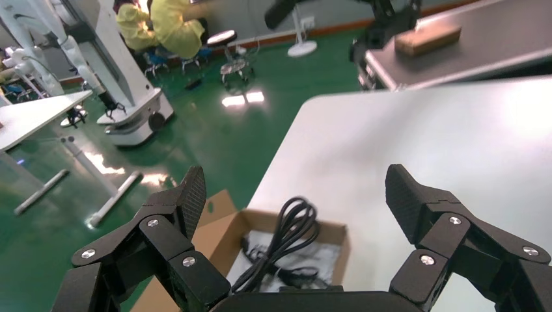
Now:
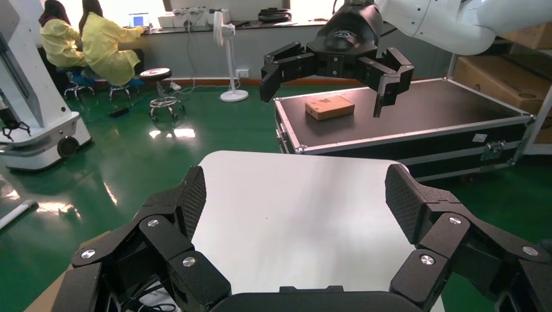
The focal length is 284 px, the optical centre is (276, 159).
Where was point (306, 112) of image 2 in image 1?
[396, 50]
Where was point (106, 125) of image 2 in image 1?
[184, 99]
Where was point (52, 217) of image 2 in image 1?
[155, 186]
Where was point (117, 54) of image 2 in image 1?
[183, 27]
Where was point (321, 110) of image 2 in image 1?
[417, 43]
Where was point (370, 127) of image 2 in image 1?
[481, 51]
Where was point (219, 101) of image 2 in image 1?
[286, 58]
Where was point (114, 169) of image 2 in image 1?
[199, 138]
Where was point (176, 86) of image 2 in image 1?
[241, 50]
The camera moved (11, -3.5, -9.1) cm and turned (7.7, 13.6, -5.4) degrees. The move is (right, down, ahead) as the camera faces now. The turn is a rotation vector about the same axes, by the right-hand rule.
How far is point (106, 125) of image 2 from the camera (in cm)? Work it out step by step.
Match in image 1: (184, 99)
Lens distortion: small
Corrected for the turn = (184, 99) rotated by (-7.7, -13.6, 5.4) degrees = (110, 121)
Shift in x = 110 - 106 = 4 px, too small to triangulate
Estimated depth ≈ 273.2 cm
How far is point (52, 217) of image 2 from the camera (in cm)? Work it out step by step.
Match in image 1: (155, 186)
Lens distortion: small
Corrected for the turn = (155, 186) rotated by (-7.7, -13.6, 5.4) degrees = (56, 215)
Shift in x = 56 - 52 = 4 px, too small to triangulate
Estimated depth ≈ 172.1 cm
